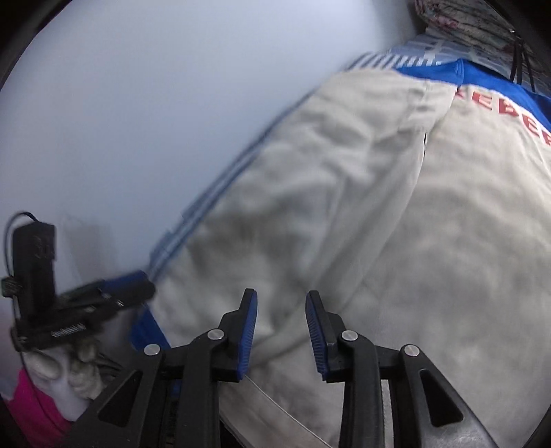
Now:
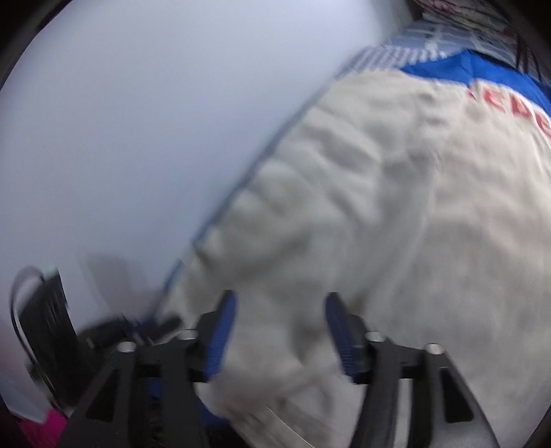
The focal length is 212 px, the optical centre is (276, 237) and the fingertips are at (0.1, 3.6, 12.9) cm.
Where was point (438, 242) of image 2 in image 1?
[424, 204]
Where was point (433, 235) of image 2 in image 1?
[419, 199]
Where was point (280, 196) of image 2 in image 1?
[275, 166]
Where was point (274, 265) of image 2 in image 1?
[267, 223]
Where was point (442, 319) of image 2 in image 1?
[435, 273]
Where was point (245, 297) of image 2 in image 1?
[234, 261]
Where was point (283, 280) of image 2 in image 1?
[273, 237]
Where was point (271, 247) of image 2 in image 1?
[265, 209]
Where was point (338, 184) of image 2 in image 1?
[331, 155]
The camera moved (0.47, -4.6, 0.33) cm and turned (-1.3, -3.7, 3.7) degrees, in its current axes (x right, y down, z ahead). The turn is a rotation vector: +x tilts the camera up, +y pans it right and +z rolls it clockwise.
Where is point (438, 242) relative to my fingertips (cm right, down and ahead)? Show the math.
Match in image 1: (424, 204)
Lens distortion: too large to triangulate
Depth by eye ≈ 14.7 cm
Right of the camera ≈ 14.3 cm
Down from the camera ≈ 0.4 cm
Offset = (right, down, depth) - fingertips = (14.3, 0.4, 14.7) - (0.1, 3.6, 12.9) = (14.2, -3.2, 1.8) cm
Is that point where the fingertips would close? no
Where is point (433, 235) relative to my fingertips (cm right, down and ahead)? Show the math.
Match in image 1: (419, 199)
Lens distortion: too large to triangulate
Depth by eye ≈ 15.2 cm
Right of the camera ≈ 14.0 cm
Down from the camera ≈ -0.2 cm
Offset = (right, down, depth) - fingertips = (14.0, -0.2, 15.2) - (0.1, 3.6, 12.9) = (13.9, -3.8, 2.3) cm
Is that point where the fingertips would close? no
